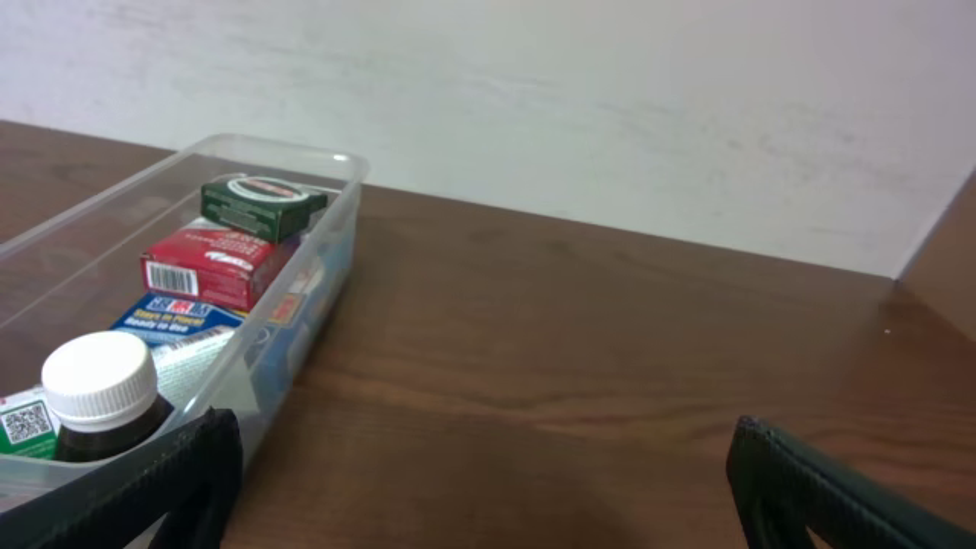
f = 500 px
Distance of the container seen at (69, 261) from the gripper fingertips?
28.4 cm
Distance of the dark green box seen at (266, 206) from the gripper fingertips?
28.9 cm
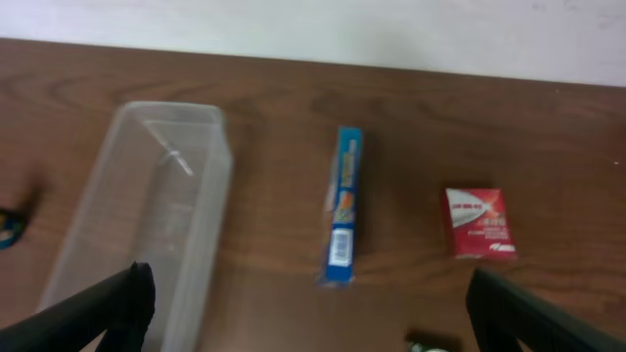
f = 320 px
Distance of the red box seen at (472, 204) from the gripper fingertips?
36.9 cm
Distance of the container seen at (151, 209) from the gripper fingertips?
40.9 cm
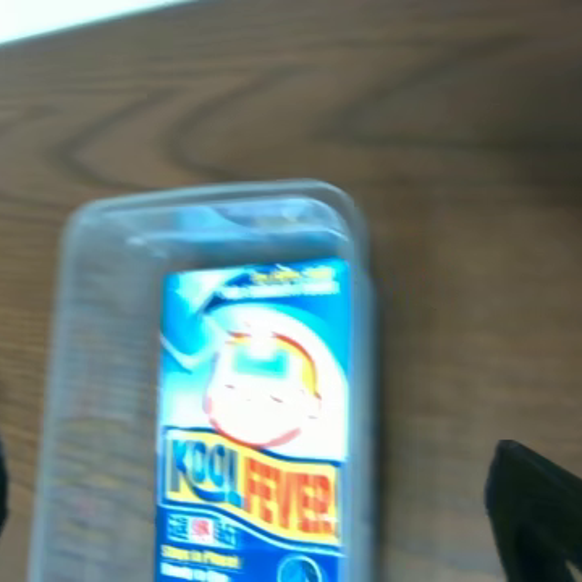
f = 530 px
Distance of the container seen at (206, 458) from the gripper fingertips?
17.5 cm
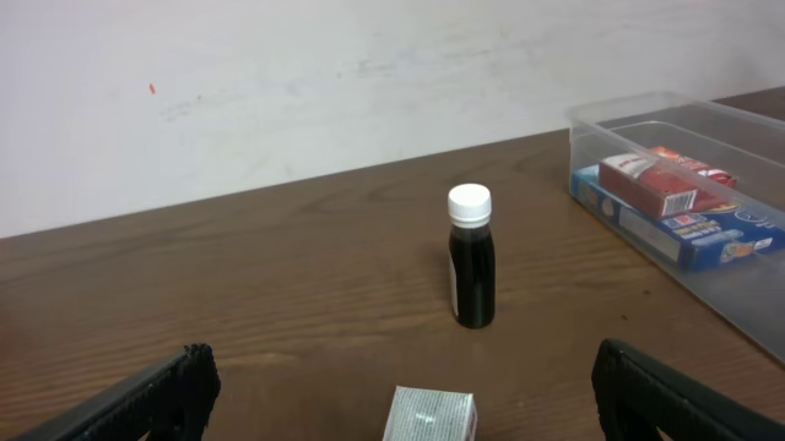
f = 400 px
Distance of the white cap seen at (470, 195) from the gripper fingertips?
19.7 cm
